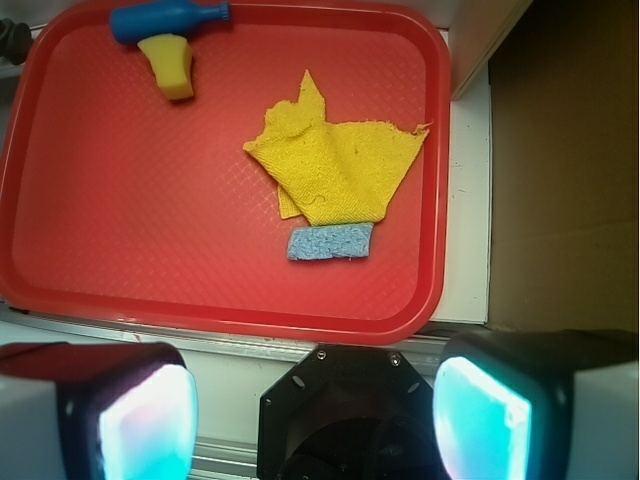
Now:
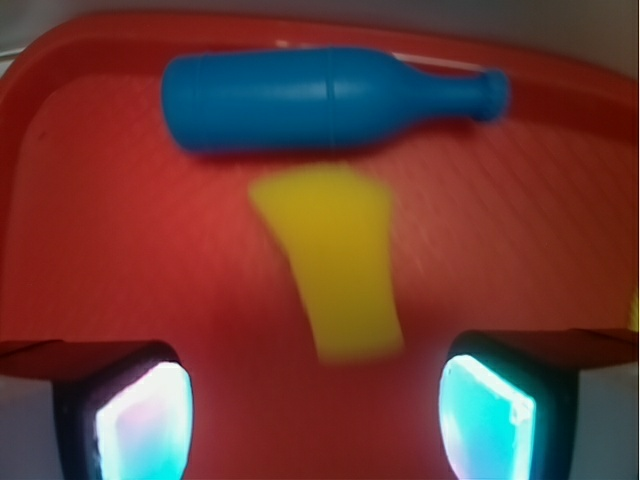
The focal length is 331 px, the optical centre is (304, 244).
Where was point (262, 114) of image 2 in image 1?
[145, 25]
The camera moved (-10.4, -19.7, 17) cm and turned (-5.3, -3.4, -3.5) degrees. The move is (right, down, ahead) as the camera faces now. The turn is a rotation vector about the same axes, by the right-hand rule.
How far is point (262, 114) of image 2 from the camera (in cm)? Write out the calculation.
In image 1: (145, 25)
Lens distortion: too large to triangulate
Depth by eye ~ 11.0 cm
